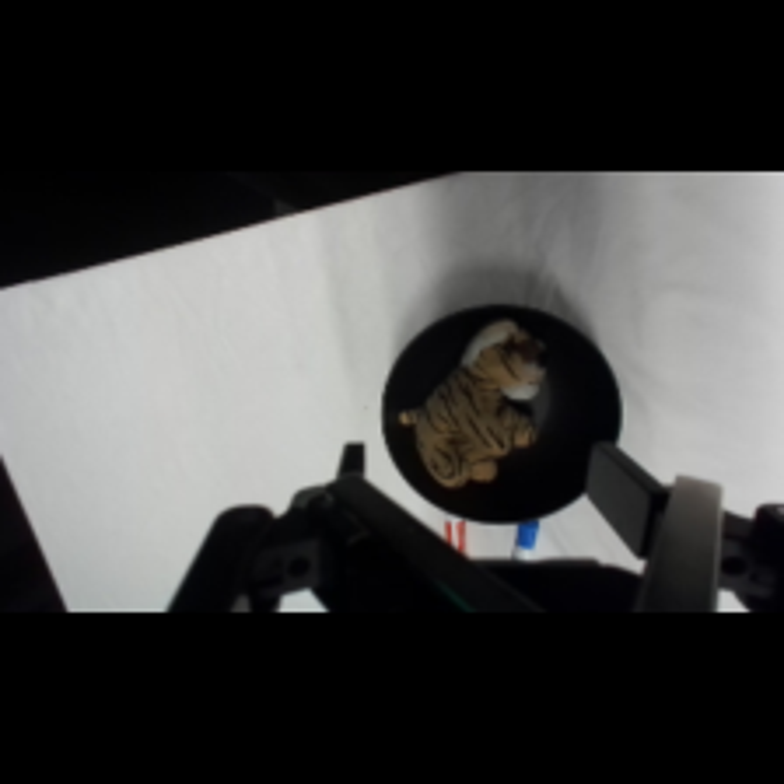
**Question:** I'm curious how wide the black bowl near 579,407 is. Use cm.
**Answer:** About 17.2 centimetres

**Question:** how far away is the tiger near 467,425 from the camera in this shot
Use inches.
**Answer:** About 12.6 inches

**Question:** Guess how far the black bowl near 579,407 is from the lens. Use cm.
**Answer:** About 33.6 centimetres

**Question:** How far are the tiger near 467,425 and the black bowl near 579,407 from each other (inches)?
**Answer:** About 3.7 inches

